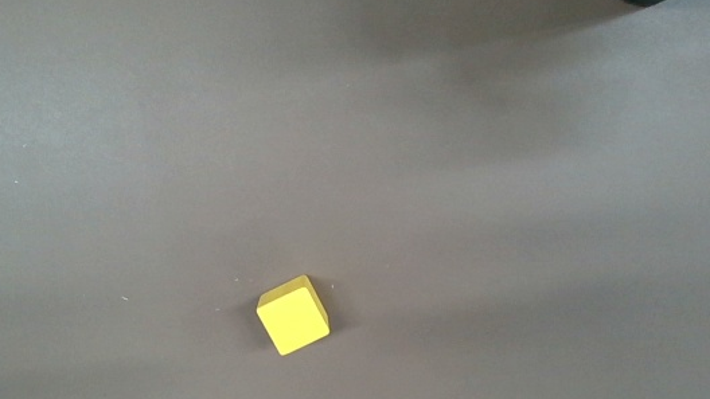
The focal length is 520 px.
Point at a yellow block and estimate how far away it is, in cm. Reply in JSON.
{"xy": [293, 316], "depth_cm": 45.4}
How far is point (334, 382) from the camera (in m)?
0.521
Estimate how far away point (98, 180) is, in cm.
47.7
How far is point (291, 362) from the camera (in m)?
0.516
